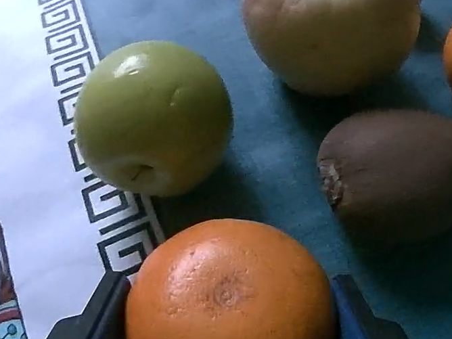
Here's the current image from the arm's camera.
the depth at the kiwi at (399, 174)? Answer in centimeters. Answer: About 12.2 centimeters.
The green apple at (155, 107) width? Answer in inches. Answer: About 2.0 inches.
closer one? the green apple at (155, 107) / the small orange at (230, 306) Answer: The small orange.
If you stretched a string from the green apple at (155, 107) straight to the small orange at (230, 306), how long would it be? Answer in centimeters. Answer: About 6.3 centimeters.
